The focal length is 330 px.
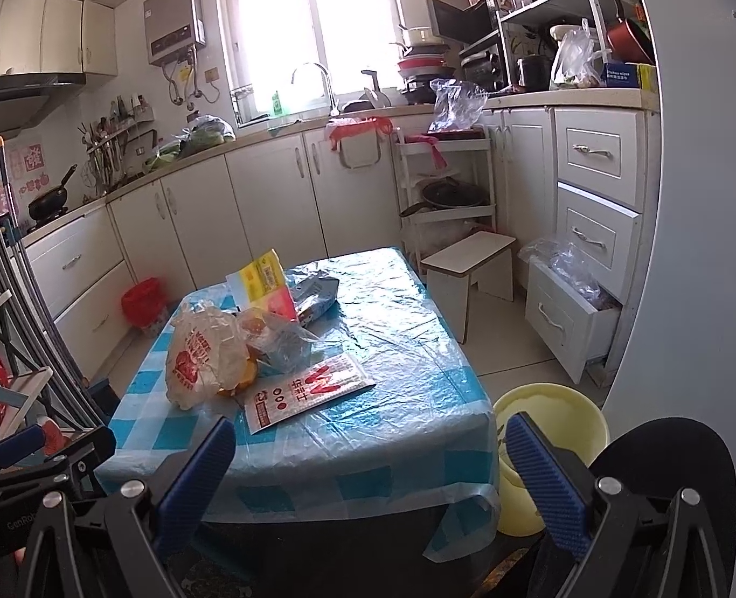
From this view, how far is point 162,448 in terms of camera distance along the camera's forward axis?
1.001 ft

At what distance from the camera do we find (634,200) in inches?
19.68

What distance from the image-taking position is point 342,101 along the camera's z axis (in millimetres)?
1646

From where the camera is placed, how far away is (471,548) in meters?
0.284

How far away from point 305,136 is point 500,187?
84.4cm

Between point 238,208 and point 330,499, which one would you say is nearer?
point 330,499

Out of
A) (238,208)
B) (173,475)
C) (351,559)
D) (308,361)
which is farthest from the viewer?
(238,208)

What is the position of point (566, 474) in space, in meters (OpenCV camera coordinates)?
(0.054, 0.046, 0.068)

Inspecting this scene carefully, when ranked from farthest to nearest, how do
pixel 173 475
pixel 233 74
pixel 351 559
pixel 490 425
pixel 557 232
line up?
1. pixel 233 74
2. pixel 557 232
3. pixel 351 559
4. pixel 490 425
5. pixel 173 475

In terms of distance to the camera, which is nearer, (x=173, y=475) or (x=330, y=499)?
(x=173, y=475)

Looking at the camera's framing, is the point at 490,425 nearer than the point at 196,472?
No

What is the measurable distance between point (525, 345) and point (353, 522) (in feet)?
2.486

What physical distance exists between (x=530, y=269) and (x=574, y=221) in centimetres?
20.9

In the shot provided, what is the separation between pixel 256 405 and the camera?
352 millimetres

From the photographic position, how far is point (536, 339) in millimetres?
1011

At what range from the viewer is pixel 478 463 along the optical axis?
10.83 inches

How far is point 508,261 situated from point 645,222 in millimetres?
647

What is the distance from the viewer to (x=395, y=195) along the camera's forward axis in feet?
4.802

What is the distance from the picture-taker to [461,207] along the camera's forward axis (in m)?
1.260

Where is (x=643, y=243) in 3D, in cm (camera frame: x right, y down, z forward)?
(58.9, -13.6, 52.4)

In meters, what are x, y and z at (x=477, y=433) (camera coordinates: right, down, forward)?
(0.104, 0.126, 0.283)

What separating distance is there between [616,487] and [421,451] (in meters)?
0.247

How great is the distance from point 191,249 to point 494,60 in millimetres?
1727
